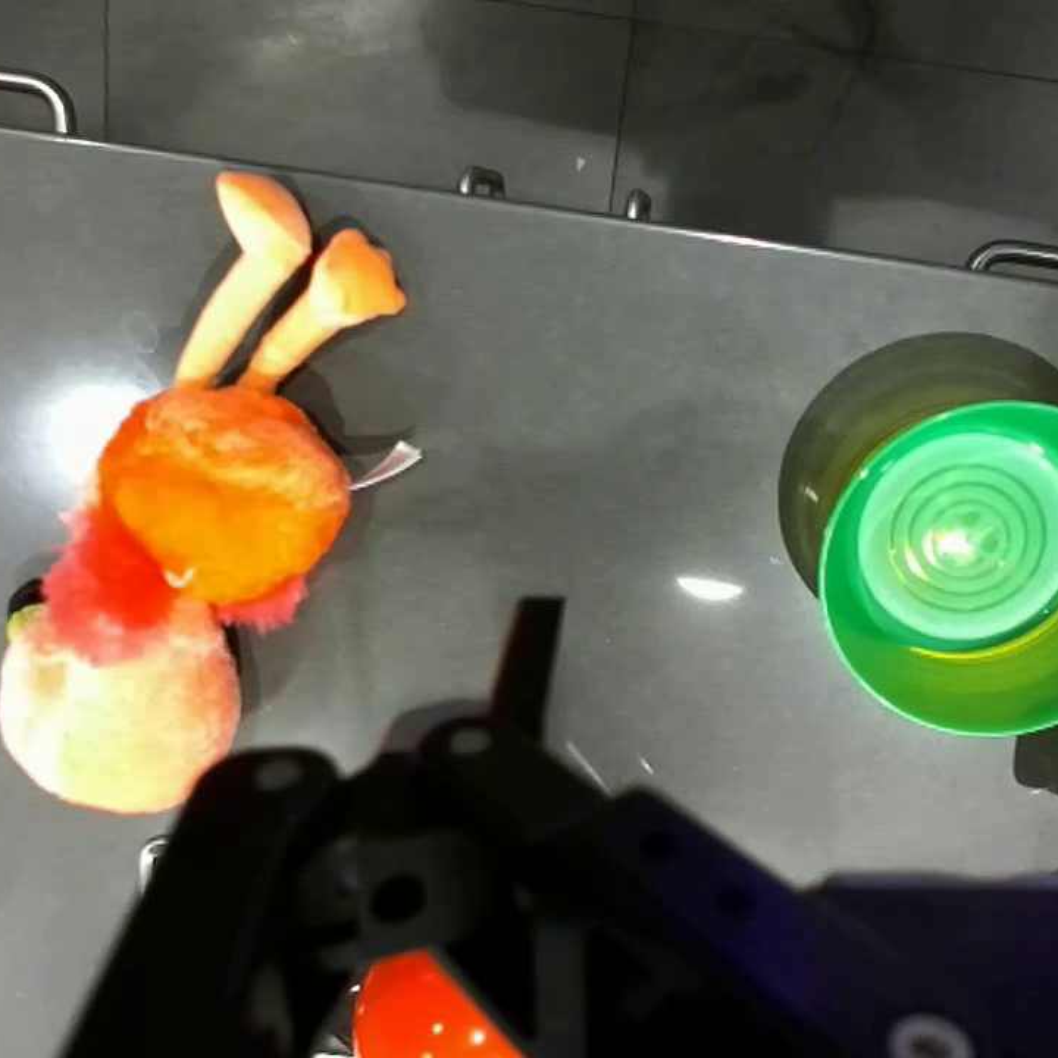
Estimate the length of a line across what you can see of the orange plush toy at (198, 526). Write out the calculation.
Physical size ≈ 22.6 cm
Edges: (71, 800), (333, 237)
Size in the image = √((333 − 71)² + (800 − 237)²) = 621 px
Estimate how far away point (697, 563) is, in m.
0.43
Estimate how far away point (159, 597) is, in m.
0.36
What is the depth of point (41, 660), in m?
0.38
